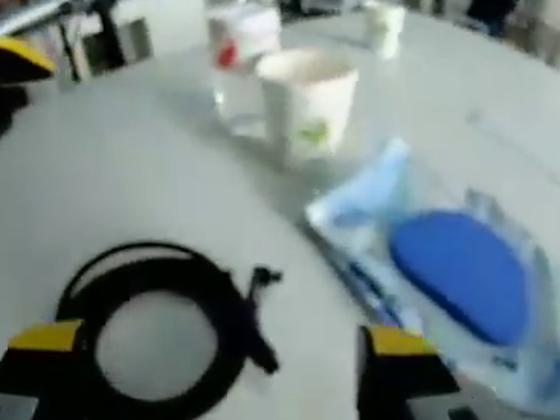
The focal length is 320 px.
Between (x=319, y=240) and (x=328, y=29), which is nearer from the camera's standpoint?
(x=319, y=240)

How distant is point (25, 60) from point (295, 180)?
0.669 feet

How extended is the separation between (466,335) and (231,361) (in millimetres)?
127

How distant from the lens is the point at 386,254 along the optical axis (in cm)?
19.0

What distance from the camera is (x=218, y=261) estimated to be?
0.193m

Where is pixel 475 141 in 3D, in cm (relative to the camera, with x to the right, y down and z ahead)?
(21.1, -6.6, 29.4)

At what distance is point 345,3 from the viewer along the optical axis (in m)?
2.350

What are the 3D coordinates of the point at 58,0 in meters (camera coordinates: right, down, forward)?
(-0.317, -0.316, 0.325)

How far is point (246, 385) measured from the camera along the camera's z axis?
0.140 metres

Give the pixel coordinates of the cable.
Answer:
(226, 309)

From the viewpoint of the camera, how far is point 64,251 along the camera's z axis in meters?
0.190

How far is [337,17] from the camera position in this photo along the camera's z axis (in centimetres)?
68.5

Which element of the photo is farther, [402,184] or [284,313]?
[402,184]

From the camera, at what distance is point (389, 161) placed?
0.224 metres

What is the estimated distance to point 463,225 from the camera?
195 mm

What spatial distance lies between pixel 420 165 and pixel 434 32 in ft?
1.995

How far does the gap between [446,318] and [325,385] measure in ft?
0.251

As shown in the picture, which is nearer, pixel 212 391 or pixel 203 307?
pixel 212 391
